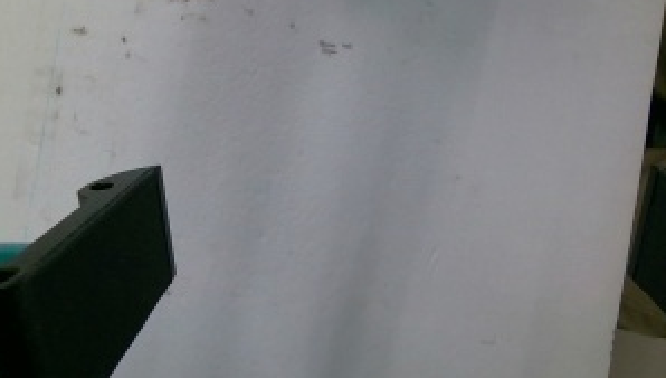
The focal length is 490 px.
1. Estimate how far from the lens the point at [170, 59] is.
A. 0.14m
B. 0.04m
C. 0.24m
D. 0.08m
C. 0.24m
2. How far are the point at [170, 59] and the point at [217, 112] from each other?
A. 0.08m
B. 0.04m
B. 0.04m
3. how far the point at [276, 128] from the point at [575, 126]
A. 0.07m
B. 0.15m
B. 0.15m
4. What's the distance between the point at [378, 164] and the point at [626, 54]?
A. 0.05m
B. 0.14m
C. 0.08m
B. 0.14m
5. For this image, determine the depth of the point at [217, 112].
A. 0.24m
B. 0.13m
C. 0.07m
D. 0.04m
A. 0.24m
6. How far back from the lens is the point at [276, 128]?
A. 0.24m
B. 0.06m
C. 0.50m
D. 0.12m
A. 0.24m
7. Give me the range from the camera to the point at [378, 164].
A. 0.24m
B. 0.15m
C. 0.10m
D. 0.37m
A. 0.24m
